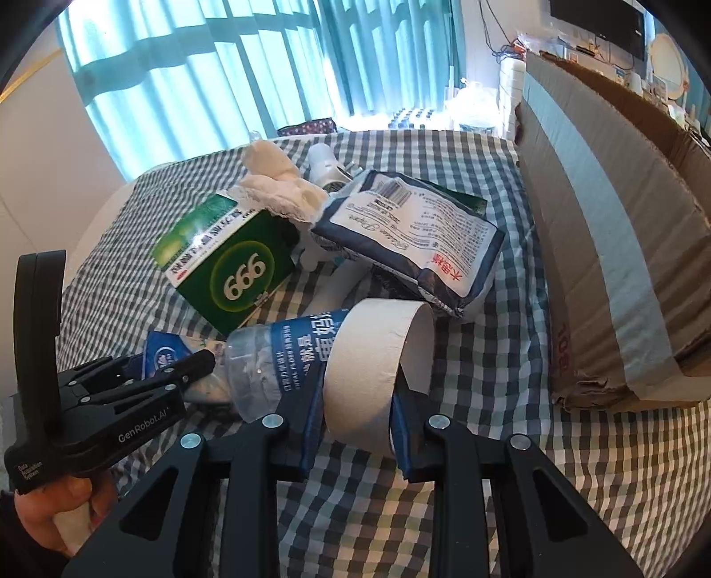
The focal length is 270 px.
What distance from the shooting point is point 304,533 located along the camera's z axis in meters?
0.120

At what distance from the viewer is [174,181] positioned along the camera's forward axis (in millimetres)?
406

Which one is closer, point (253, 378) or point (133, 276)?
point (253, 378)

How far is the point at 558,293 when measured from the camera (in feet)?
0.467

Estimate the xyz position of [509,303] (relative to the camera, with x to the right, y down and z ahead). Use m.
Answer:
(0.113, 0.003, 0.179)

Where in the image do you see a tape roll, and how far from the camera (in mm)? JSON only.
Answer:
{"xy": [377, 356], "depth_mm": 103}

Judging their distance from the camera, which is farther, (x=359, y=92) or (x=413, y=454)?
(x=359, y=92)

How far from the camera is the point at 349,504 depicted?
129mm

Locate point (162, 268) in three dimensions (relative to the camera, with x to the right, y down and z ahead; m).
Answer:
(-0.144, -0.023, 0.168)

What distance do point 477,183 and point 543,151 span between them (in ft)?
0.348

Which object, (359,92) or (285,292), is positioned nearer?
(285,292)

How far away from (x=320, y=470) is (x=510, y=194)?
0.293m

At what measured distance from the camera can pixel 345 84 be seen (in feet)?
5.009

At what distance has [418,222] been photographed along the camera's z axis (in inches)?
6.52

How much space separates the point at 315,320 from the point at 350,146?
0.913ft

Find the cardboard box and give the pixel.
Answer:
(622, 248)

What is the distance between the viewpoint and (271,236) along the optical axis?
0.657 ft

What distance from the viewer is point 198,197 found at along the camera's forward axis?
0.357 metres

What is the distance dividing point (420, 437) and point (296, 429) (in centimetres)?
3.8
